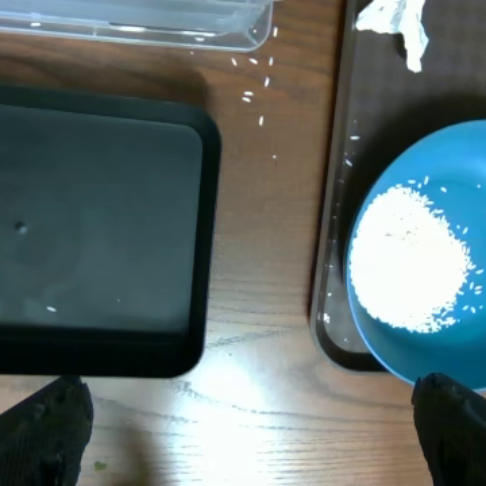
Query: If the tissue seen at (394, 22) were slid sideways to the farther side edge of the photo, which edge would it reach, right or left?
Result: Left.
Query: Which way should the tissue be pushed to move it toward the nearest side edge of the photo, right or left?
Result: Right.
